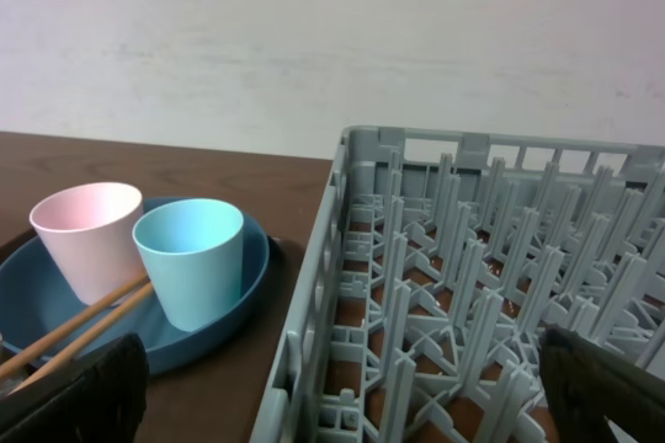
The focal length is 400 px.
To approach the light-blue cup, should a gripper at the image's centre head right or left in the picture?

Left

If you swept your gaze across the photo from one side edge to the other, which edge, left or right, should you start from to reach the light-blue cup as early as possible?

Left

